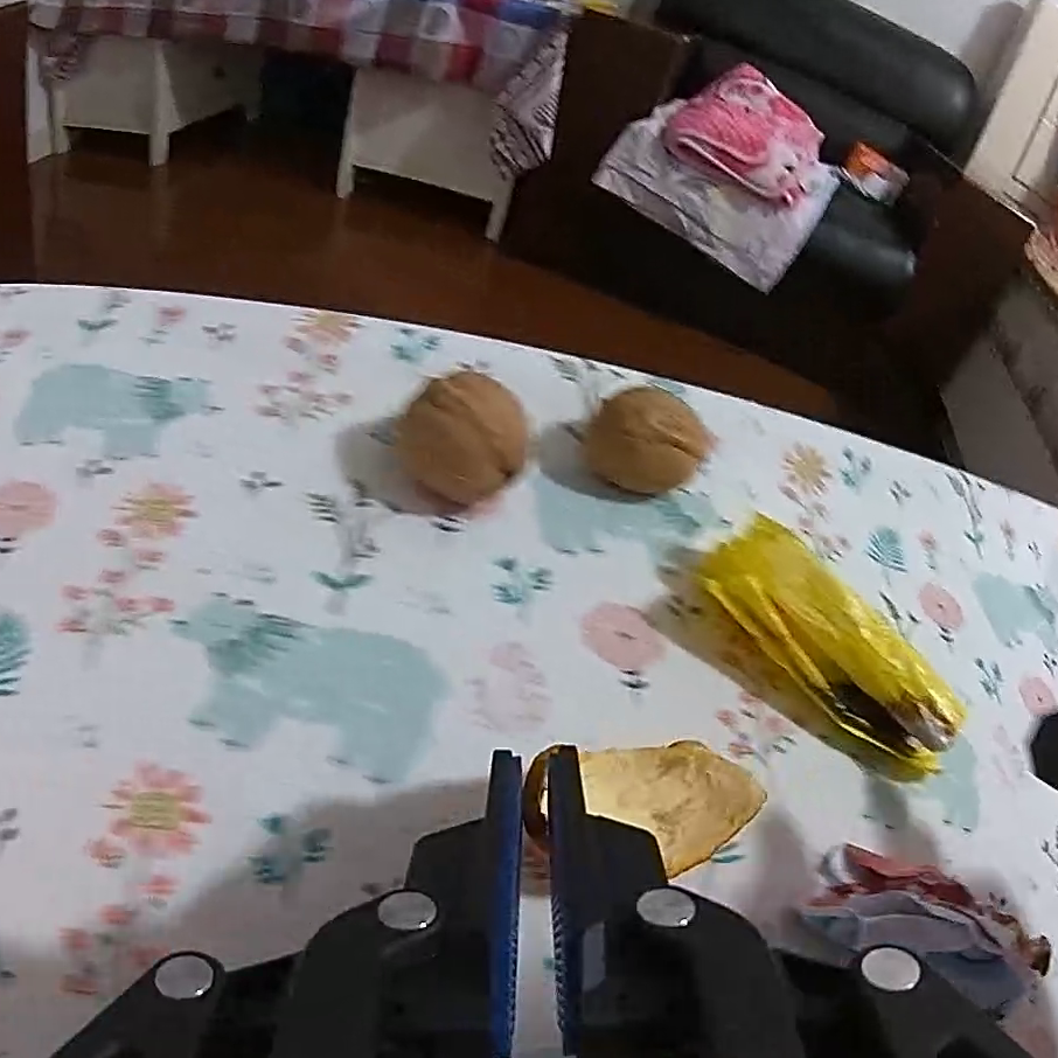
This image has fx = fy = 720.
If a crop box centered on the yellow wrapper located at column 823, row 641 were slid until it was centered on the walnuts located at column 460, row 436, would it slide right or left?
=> Left
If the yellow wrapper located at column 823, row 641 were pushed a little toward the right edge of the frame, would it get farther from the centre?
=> Yes
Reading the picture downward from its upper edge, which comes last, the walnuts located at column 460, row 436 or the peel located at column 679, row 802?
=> The peel
